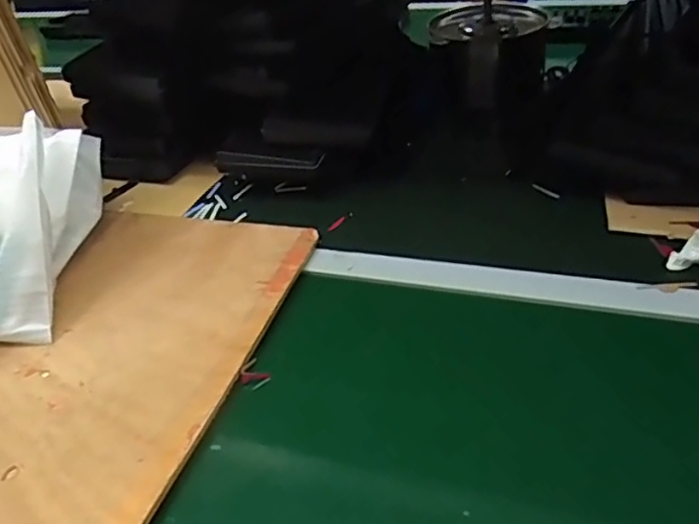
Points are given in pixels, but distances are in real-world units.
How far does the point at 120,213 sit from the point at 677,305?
0.641 meters

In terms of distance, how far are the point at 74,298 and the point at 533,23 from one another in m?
0.763

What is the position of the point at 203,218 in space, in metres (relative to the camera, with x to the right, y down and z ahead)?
(-0.179, -0.053, 0.760)

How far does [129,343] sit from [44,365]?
0.078 metres

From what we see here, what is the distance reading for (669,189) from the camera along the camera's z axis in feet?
2.184

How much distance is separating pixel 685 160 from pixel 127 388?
60.0cm

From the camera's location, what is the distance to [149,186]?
858 mm

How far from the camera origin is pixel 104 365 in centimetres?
56.8

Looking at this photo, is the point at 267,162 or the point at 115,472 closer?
the point at 115,472

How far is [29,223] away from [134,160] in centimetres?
28.5

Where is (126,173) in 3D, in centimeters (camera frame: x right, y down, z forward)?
(-31.6, -12.6, 88.0)

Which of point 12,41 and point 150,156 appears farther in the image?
point 150,156

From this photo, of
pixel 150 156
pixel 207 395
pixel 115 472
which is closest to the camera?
pixel 115 472

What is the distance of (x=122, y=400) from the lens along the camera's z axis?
53.0 cm

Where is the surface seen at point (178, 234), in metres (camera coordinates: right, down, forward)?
(-0.201, -0.033, 0.728)

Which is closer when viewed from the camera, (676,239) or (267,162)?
(676,239)

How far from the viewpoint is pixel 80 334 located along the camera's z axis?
607 millimetres

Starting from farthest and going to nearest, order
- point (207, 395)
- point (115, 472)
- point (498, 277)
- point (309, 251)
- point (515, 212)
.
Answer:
point (515, 212) > point (309, 251) > point (498, 277) > point (207, 395) > point (115, 472)

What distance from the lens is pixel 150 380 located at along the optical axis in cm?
54.5

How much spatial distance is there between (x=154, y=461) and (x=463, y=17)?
831mm

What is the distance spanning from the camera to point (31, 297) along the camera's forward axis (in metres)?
0.603

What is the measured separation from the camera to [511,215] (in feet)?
2.434

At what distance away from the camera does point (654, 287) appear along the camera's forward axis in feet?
1.913
